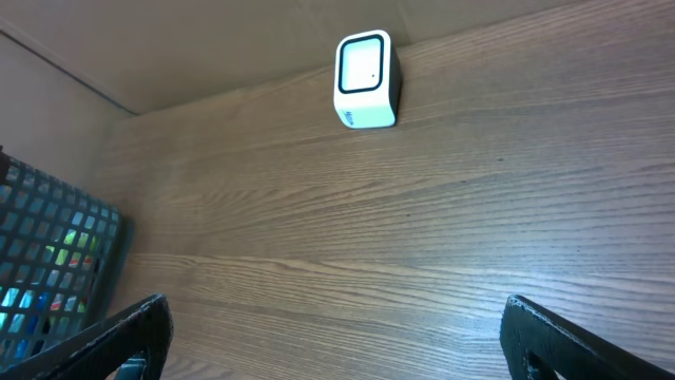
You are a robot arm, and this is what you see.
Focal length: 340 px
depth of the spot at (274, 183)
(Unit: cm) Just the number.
59.7
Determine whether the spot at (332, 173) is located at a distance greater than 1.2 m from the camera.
Nope.
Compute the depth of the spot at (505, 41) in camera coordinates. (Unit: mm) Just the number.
496
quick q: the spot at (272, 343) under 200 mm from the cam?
Nope.
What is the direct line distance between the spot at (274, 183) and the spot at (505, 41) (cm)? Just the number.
42.2
